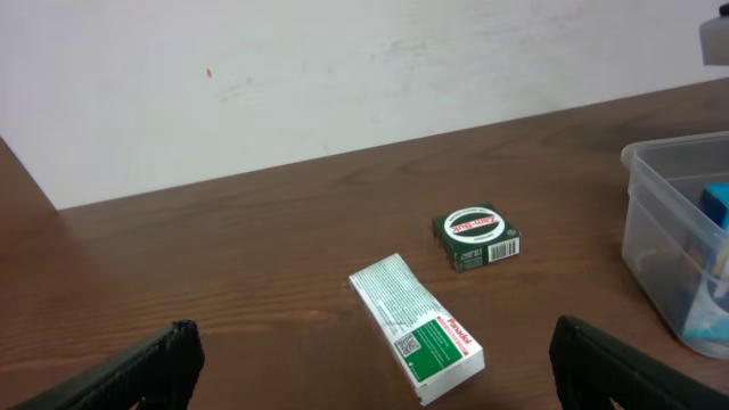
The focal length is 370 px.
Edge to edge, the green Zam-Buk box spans 6.5 centimetres.
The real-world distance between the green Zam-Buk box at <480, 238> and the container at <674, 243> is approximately 13.9 centimetres.
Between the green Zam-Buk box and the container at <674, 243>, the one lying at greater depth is the green Zam-Buk box.
